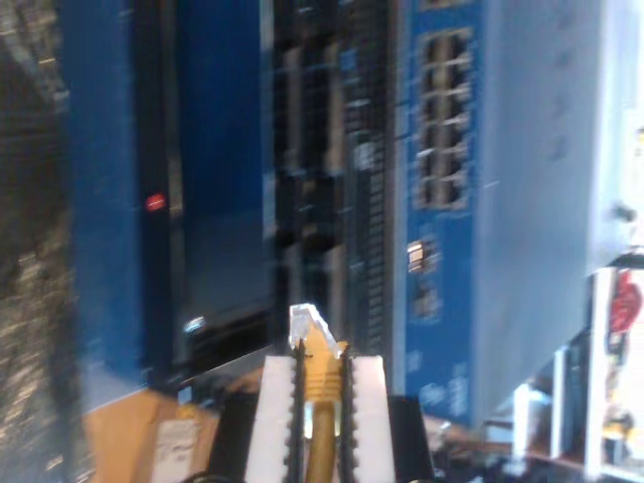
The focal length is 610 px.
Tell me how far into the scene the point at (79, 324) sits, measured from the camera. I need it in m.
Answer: Around 0.448 m.
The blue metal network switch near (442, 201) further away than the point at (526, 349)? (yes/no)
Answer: No
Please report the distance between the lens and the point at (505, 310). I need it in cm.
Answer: 42.6 cm from the camera.
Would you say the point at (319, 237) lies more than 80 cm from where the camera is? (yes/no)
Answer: No
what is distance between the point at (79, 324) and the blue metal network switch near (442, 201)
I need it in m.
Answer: They're about 0.274 m apart.
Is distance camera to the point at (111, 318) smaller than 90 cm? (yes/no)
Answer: Yes
